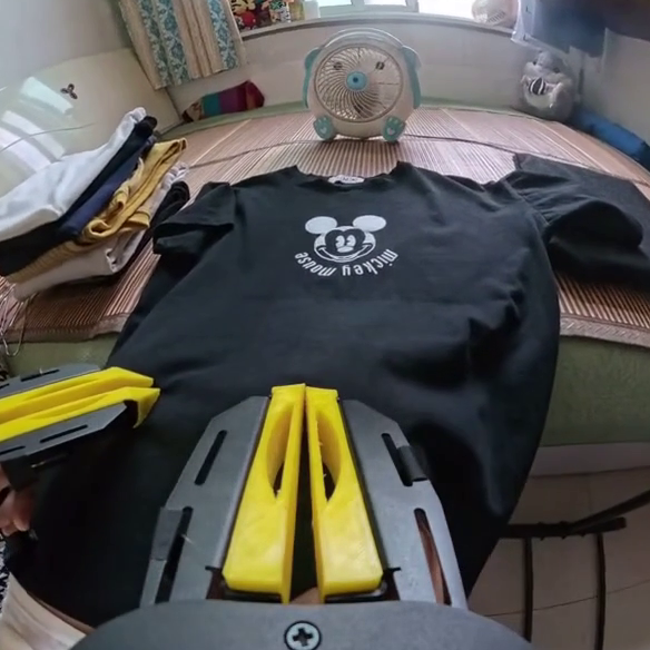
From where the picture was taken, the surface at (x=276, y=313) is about 0.38 metres away.
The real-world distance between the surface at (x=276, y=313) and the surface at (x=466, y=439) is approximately 0.25 metres.
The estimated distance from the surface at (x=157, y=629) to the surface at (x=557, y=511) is 0.94 metres.
